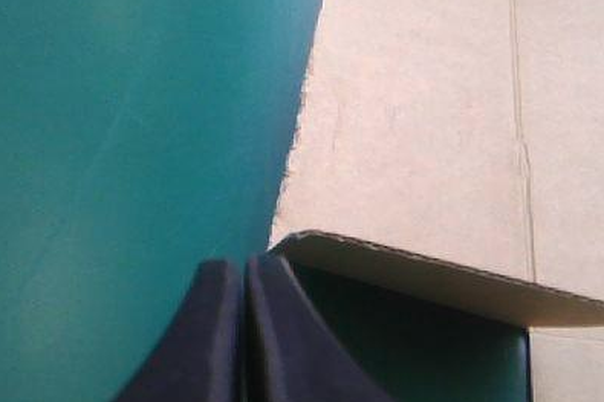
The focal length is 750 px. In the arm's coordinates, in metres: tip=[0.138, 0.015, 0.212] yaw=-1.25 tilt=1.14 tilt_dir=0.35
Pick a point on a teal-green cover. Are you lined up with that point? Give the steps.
Teal-green cover: pixel (58, 170)
Spot straight below the gripper: below the image
Gap right in the image ≈ -0.093 m
Gap up in the image ≈ 0.171 m
Image right, in the arm's axes = (cos(yaw), sin(yaw)) = (cos(-1.25), sin(-1.25)) = (0.315, -0.949)
Image up, in the arm's axes = (-sin(yaw), cos(yaw)) = (0.949, 0.315)
Move = gap right · image right + gap up · image up = -0.093 · (0.315, -0.949) + 0.171 · (0.949, 0.315) = (0.133, 0.142) m
New position = tip + move = (0.138, 0.015) + (0.133, 0.142) = (0.271, 0.157) m
Distance to move = √(0.133² + 0.142²) = 0.195 m
Lined up (within 0.02 m)? 0.195 ≥ 0.02, so no
